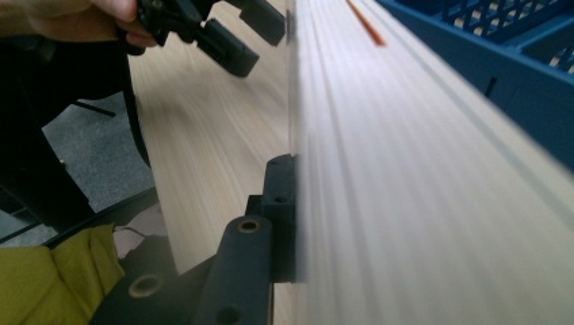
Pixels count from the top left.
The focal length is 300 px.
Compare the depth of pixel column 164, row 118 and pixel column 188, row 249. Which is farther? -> pixel column 164, row 118
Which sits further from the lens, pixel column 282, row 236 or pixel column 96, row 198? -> pixel column 96, row 198
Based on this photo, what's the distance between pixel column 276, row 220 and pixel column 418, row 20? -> about 14.9 centimetres
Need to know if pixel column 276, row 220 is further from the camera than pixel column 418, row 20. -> no
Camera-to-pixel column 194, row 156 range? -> about 25.6 centimetres
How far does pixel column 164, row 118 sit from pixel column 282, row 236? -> about 25.9 centimetres
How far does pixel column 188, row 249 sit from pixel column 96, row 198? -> about 134.1 centimetres
